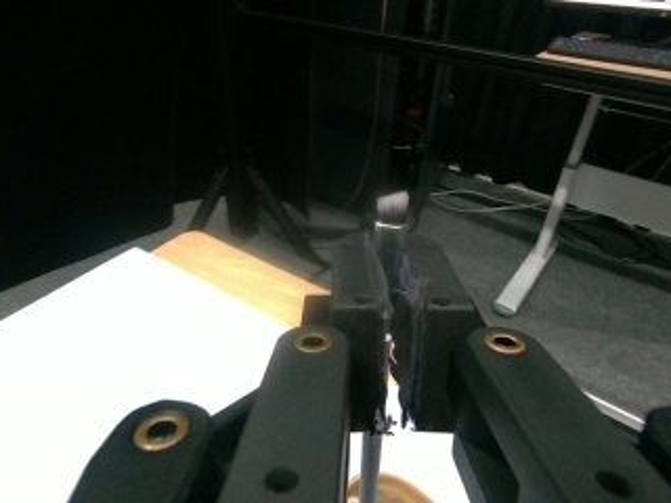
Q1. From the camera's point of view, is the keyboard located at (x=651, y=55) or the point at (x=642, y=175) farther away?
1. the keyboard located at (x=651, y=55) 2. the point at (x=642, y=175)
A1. 2.

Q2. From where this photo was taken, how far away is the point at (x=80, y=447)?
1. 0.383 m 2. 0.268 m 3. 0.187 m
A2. 1.

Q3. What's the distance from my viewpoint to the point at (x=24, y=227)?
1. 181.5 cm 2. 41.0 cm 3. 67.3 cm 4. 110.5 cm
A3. 4.

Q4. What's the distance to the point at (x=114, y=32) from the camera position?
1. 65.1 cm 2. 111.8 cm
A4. 2.

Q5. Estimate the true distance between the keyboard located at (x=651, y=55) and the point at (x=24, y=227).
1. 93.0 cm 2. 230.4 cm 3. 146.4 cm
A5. 3.

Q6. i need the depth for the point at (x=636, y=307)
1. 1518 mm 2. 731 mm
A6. 1.

